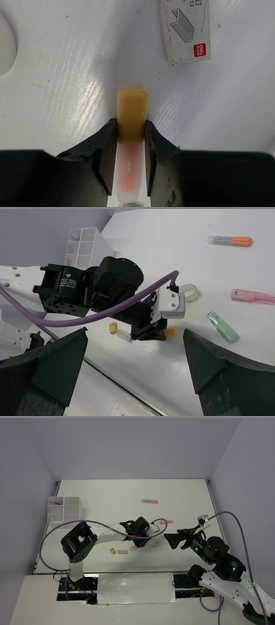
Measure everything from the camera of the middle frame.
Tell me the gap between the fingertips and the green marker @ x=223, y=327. It's 291 mm.
